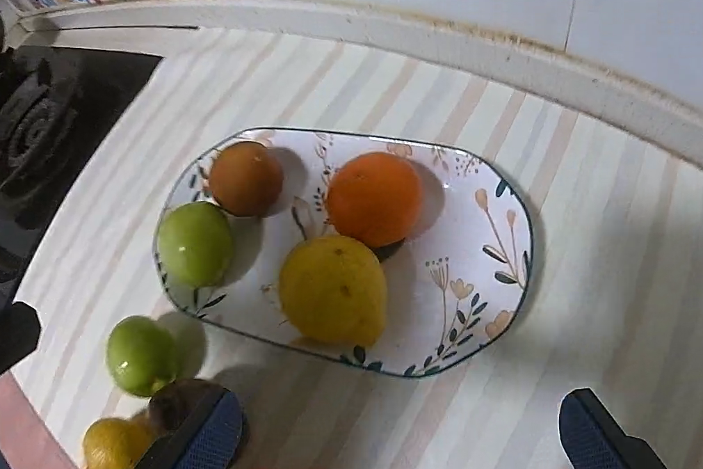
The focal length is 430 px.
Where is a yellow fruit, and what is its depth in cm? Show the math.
Position in the image: (329, 280)
Endpoints: (326, 342), (339, 236)
Size in pixels = √((339 - 326)² + (342 - 236)²) = 107 px
Real size ≈ 5.7 cm
Depth = focal length × real size / size in pixels = 430 × 5.7 / 107 = 22.9 cm
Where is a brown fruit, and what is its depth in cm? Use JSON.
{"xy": [245, 177], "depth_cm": 26.4}
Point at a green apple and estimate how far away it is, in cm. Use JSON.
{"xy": [194, 233], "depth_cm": 25.1}
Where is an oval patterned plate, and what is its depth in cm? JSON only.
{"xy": [457, 280], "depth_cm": 26.6}
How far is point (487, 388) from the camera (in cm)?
24.8
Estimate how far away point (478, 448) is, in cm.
23.7
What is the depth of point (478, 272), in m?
0.263
